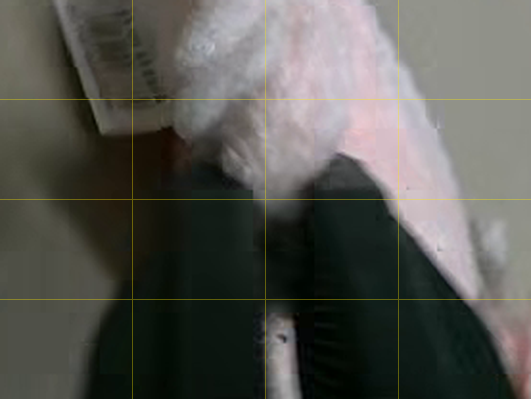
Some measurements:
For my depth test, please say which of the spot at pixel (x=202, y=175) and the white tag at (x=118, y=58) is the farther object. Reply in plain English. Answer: It would be the white tag at (x=118, y=58).
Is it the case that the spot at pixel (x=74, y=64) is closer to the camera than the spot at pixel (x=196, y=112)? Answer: No.
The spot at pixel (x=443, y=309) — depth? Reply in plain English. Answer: Approximately 2.9 inches.
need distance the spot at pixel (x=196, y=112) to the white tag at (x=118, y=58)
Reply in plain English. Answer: Somewhere around 1.2 inches.
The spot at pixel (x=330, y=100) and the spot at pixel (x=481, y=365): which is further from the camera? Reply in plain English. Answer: The spot at pixel (x=330, y=100) is more distant.
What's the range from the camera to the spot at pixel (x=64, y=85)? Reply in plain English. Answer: Roughly 4.4 inches from the viewpoint.
